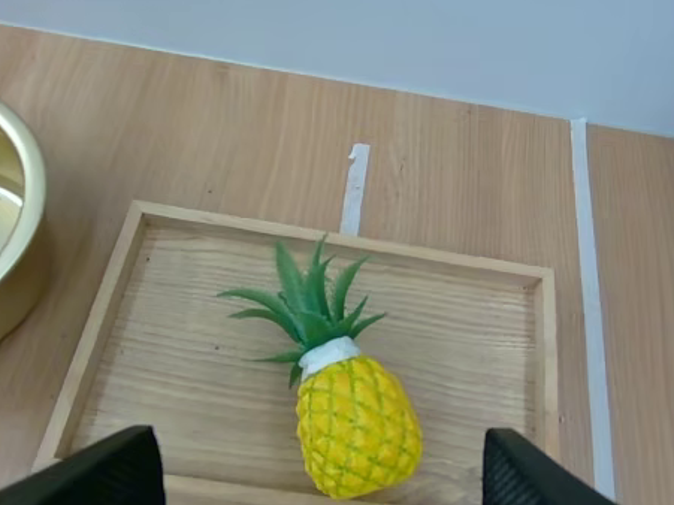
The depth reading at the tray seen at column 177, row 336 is 337 mm.
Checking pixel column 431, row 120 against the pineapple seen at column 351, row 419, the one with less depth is the pineapple seen at column 351, row 419.
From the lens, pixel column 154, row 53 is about 460 mm away.
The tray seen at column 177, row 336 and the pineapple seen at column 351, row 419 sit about 127 mm from each other.
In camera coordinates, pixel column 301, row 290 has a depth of 299 mm.
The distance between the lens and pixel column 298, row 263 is 365 mm.
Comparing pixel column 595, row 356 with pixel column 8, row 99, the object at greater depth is pixel column 8, row 99.
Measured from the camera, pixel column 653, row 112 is 435 mm away.
